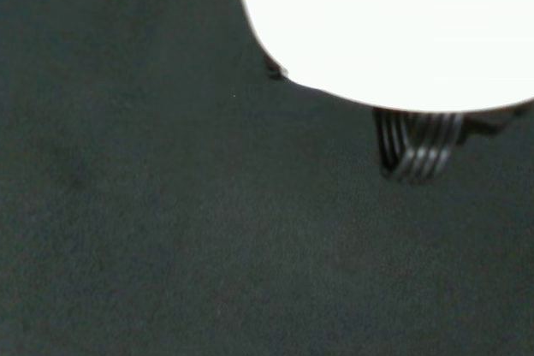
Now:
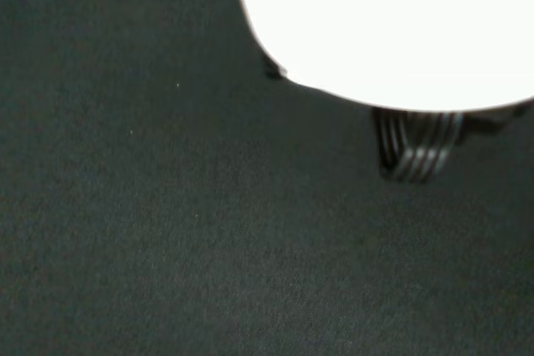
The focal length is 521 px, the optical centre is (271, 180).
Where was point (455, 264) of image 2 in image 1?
[492, 207]
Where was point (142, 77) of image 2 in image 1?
[246, 52]
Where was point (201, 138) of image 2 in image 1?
[289, 100]
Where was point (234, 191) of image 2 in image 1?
[313, 143]
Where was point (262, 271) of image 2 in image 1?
[332, 208]
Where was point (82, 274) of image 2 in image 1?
[189, 206]
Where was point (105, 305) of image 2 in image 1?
[206, 231]
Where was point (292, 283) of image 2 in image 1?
[356, 219]
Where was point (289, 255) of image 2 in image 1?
[355, 196]
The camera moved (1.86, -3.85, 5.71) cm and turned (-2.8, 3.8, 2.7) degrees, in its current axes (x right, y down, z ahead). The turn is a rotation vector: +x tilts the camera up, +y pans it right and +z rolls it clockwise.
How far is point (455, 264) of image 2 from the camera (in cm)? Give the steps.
Match in image 1: (492, 207)
Lens distortion: small
With the camera's turn undone = (492, 207) rotated by (2.8, -3.8, -2.7) degrees = (453, 172)
Disparity in y = 172 - 264 = -92 px
Pixels from centre = 172 - 180 = -8 px
Depth = (focal length · move down - pixels from centre · move ahead) / disparity = (521 · (-3.85) - (-8) · 5.71) / (-92) = (-2005.85 - (-45.68)) / (-92) = -1960.17 / (-92) = 21.3 cm
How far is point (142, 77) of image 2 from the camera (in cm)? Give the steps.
Match in image 1: (246, 52)
Lens distortion: small
With the camera's turn undone = (246, 52) rotated by (2.8, -3.8, -2.7) degrees = (204, 26)
Disparity in x = 204 - 142 = 62 px
Pixels from centre = 204 - 271 = -67 px
Depth = (focal length · move right - pixels from centre · move ahead) / disparity = (521 · 1.86 - (-67) · 5.71) / 62 = (969.06 - (-382.57)) / 62 = 1351.63 / 62 = 21.8 cm
